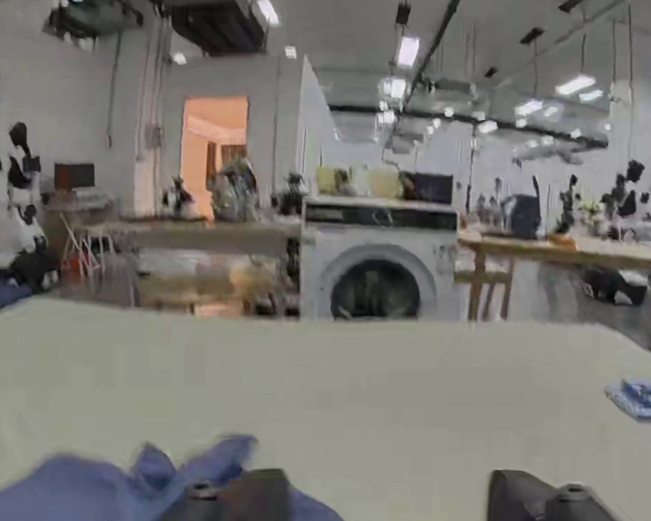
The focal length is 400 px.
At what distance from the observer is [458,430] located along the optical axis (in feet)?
1.666

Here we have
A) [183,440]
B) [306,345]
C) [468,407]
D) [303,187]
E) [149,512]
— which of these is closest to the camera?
[149,512]

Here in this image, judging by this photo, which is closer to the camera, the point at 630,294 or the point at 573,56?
the point at 630,294

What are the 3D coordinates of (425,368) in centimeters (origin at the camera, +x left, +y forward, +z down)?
(-18.5, 71.6, 20.1)

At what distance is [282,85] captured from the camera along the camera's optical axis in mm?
6136

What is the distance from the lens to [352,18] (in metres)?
6.337

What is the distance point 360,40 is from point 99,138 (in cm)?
468.1

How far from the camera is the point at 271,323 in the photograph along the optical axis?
3.210ft

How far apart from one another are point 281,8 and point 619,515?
7.704 metres

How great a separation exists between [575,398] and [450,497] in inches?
14.01

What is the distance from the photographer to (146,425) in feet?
1.653

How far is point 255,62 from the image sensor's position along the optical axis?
6.083 meters

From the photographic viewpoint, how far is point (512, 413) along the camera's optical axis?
1.790ft

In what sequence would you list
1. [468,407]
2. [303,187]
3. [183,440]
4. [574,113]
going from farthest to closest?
[574,113], [303,187], [468,407], [183,440]

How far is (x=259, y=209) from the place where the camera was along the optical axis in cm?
189.8

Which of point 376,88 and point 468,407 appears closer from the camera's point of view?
point 468,407

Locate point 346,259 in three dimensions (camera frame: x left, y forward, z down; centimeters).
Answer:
(-7.7, 149.9, -0.4)

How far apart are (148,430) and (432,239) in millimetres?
1200

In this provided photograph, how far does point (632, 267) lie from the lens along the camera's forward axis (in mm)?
1407

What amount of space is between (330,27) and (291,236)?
6.321 metres

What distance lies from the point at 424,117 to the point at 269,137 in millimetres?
3081

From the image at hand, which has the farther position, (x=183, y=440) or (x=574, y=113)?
(x=574, y=113)

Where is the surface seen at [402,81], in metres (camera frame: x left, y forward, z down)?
(-1.378, 7.235, -3.477)
